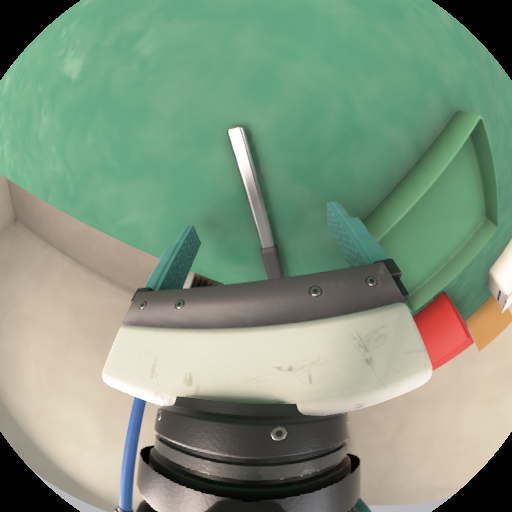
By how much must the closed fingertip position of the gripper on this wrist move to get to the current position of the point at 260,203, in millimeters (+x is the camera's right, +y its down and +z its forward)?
(1, -17, 2)

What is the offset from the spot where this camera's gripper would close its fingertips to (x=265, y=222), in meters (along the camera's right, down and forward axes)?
(0.006, -0.003, 0.013)

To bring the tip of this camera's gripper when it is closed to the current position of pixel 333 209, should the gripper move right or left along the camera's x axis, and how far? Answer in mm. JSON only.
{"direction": "right", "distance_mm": 53}

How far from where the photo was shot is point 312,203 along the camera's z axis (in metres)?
0.158

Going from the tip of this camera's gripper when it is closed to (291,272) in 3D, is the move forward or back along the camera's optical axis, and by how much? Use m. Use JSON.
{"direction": "forward", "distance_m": 0.062}

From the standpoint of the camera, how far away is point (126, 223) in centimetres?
17.4

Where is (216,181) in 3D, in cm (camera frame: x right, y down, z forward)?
(-3.4, -6.3, 14.8)

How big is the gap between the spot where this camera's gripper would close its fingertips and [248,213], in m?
0.022

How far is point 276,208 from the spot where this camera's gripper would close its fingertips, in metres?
0.025

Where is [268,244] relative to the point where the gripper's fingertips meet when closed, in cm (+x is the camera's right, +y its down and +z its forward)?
(0.9, 1.6, 2.8)

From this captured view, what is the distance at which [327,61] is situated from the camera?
7.8 cm

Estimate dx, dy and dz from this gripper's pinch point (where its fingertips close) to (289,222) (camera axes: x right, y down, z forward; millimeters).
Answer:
(28, -4, 21)

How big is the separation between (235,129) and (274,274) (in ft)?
0.475

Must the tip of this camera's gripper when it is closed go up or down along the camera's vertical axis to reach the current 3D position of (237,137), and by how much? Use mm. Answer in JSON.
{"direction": "up", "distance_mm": 60}

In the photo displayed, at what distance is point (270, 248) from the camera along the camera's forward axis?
18.0 centimetres

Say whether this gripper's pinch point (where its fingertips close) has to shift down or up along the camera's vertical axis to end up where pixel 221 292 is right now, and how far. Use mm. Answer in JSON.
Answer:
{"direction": "down", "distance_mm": 40}

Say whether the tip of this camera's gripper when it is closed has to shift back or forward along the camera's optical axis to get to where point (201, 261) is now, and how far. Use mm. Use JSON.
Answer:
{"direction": "forward", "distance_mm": 55}

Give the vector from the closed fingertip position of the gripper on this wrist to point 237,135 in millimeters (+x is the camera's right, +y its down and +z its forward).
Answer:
(-16, -61, -34)
